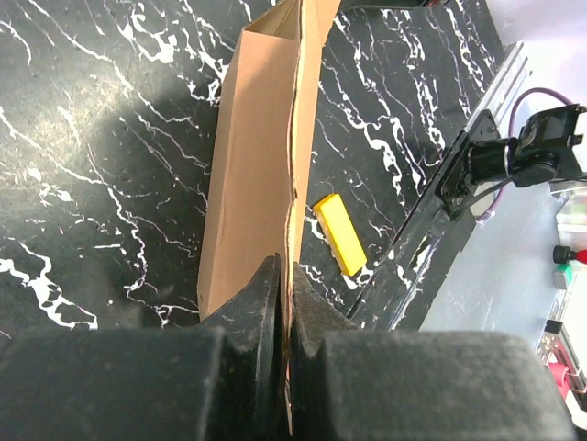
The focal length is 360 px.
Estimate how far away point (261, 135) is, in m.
0.196
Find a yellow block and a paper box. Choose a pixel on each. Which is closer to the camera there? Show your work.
Yellow block: pixel (331, 213), depth ~ 37.3 cm
Paper box: pixel (270, 86), depth ~ 20.4 cm
Depths: 20.4 < 37.3
Closer to the camera: paper box
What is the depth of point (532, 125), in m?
0.470
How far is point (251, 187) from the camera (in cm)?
19.1
